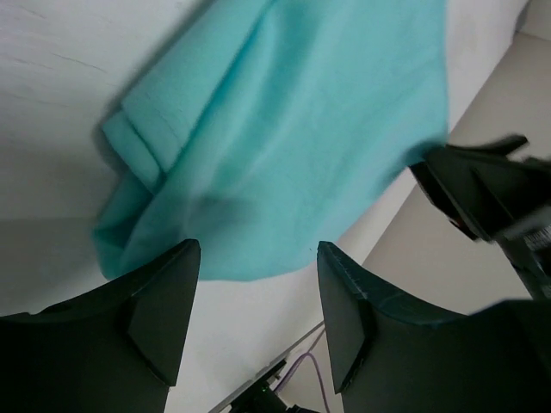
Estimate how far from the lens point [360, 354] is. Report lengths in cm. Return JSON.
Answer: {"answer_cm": 7.7}
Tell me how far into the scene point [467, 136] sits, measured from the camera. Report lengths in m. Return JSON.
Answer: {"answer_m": 0.664}
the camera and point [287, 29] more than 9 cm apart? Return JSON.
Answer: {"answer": true}
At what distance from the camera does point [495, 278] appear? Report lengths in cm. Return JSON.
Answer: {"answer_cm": 64.9}
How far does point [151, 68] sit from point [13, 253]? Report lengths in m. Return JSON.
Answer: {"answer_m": 0.074}
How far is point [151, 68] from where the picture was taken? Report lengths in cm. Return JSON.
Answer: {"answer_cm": 10.7}
